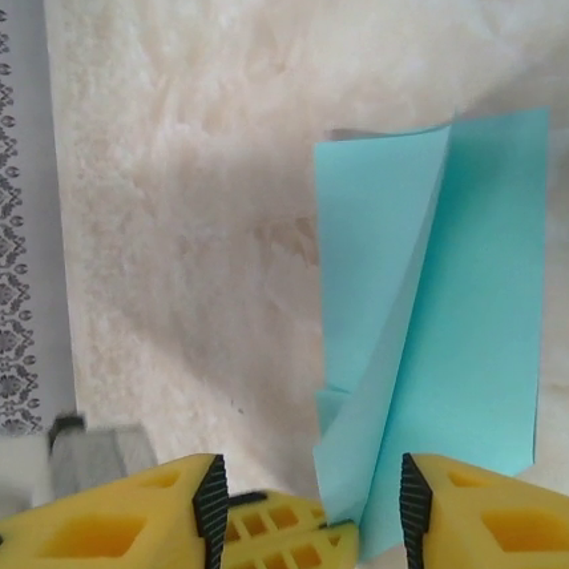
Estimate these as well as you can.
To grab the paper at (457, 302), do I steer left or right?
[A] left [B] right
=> B
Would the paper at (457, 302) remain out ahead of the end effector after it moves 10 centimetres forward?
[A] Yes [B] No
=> B
